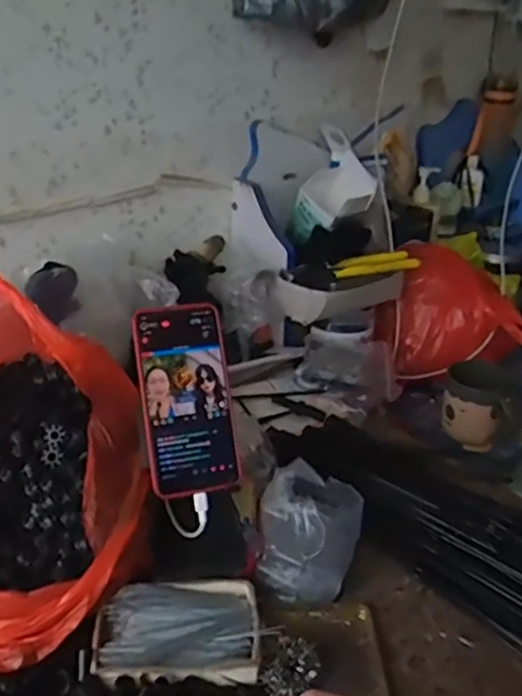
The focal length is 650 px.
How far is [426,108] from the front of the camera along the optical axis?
3.860 ft

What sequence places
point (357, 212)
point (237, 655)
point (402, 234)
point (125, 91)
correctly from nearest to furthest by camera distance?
point (237, 655) < point (125, 91) < point (357, 212) < point (402, 234)

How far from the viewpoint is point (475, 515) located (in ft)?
2.114

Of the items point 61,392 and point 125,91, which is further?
point 125,91

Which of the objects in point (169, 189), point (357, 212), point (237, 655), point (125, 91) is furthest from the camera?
point (357, 212)

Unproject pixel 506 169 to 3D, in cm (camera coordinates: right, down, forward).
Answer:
(46.2, -33.6, 122.3)

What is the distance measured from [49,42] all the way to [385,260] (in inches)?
19.84

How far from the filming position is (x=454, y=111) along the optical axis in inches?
47.81

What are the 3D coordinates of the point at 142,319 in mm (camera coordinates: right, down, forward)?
(-104, -25, 573)

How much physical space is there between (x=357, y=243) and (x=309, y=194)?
0.376 ft

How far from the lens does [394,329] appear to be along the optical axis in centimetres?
97.8

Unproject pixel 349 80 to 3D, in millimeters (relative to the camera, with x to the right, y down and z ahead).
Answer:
(139, -421, 1027)

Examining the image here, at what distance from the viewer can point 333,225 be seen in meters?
0.969

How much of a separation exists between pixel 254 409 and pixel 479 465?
0.280 meters

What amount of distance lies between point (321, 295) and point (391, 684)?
1.593ft

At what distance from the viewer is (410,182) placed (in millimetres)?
1158

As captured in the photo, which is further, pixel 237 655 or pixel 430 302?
pixel 430 302

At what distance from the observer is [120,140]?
830mm

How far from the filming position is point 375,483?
0.690m

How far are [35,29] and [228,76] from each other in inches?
10.56

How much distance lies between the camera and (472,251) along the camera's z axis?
1171mm

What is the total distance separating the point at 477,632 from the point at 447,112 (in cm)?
95.6

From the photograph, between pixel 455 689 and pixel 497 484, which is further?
pixel 497 484
